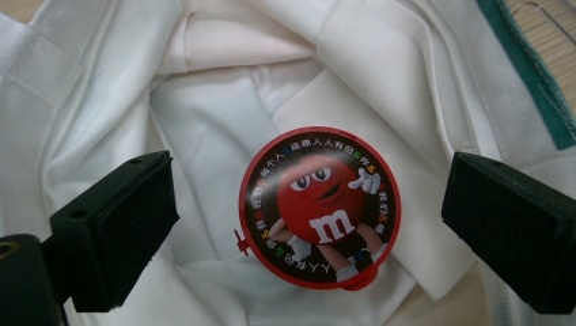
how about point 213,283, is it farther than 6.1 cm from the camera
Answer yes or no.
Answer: yes
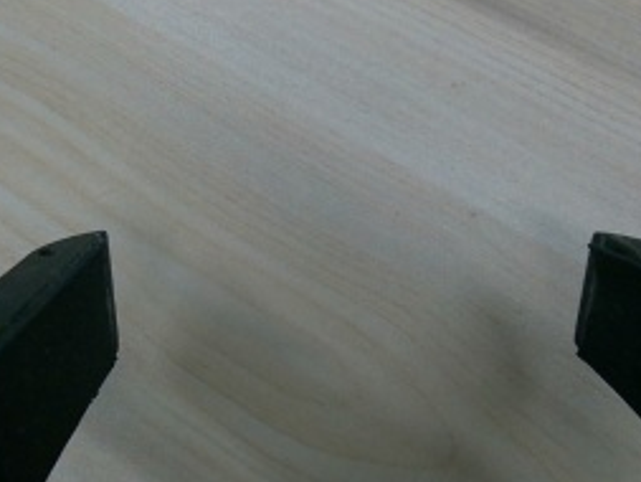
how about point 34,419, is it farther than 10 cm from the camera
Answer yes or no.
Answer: no
